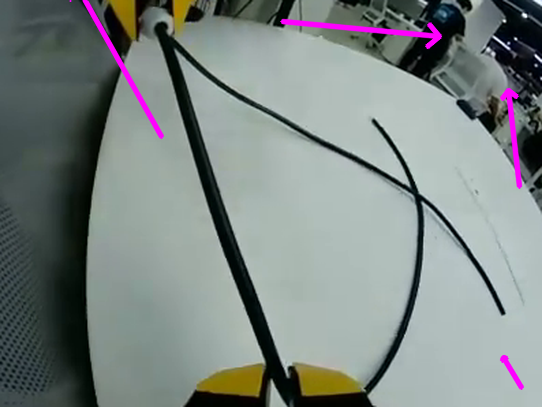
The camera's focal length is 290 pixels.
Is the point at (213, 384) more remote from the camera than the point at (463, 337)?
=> Nope.
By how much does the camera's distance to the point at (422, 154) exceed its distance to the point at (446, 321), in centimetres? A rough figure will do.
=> 20 cm.
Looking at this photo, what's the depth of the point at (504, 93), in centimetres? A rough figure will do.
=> 209 cm.
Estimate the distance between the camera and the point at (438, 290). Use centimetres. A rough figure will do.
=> 26 cm.
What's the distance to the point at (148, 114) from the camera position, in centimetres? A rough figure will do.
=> 28 cm.
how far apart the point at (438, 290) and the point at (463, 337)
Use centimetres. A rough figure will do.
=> 6 cm.
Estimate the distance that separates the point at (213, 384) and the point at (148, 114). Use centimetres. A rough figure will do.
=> 28 cm.
